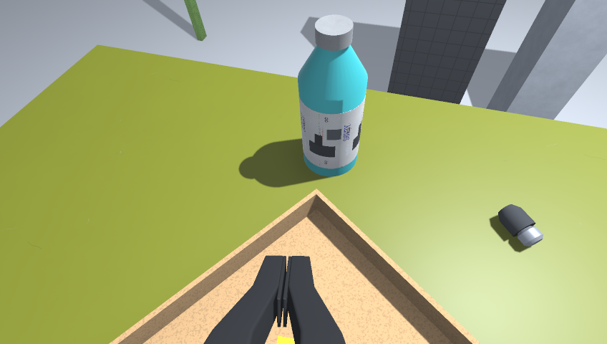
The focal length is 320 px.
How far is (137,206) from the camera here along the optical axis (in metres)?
0.349

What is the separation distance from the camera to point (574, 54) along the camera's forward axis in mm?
1139

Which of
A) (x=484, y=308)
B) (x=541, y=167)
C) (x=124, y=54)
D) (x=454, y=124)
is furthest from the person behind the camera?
(x=124, y=54)

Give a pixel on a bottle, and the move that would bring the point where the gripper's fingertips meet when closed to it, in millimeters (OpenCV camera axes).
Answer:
(332, 99), offset (33, -110, 108)

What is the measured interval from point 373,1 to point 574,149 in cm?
247.2

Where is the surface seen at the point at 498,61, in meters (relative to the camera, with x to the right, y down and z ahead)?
(1.190, -0.671, 1.955)

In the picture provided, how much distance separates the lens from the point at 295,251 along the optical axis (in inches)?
12.09

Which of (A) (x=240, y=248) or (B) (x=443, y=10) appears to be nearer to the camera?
(A) (x=240, y=248)

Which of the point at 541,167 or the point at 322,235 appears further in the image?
the point at 541,167

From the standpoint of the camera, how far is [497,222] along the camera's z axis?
31.8 centimetres

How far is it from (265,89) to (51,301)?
13.21 inches

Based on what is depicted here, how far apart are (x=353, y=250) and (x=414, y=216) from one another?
0.246 feet

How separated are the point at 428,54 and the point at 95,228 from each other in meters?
1.368

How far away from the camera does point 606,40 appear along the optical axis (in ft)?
3.524

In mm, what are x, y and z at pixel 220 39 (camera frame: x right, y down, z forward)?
(-586, -928, 2251)

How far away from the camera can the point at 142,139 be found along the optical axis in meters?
0.409

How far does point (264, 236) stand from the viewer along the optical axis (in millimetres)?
292

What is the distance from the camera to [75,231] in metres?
0.335

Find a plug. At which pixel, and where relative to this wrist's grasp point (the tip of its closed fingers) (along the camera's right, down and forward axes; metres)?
(520, 225), offset (0.207, 0.000, 0.131)
